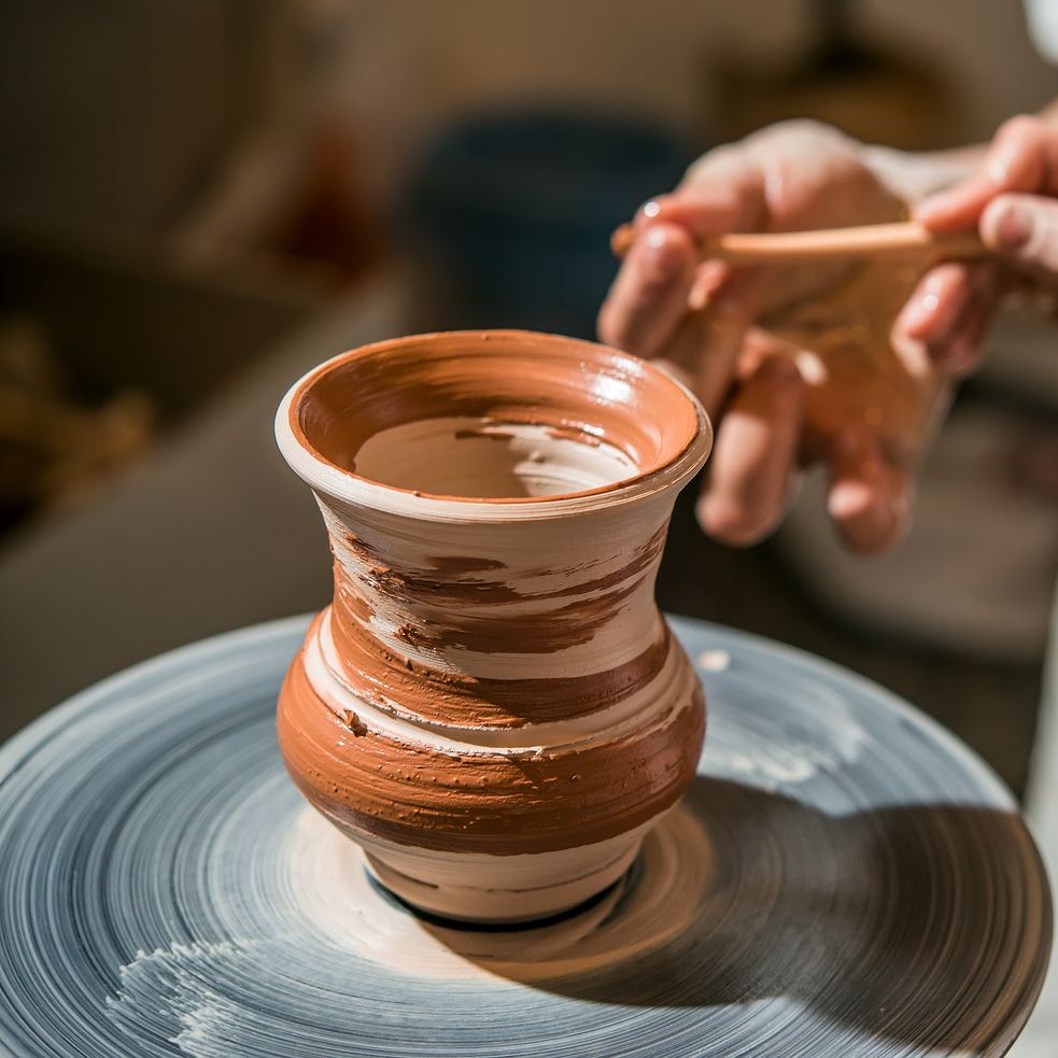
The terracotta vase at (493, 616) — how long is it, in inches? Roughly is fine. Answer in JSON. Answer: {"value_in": 5}
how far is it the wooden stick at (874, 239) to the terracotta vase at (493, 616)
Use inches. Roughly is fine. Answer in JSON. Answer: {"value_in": 6}
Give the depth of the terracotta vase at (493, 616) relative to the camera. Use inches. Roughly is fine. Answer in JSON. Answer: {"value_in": 19}
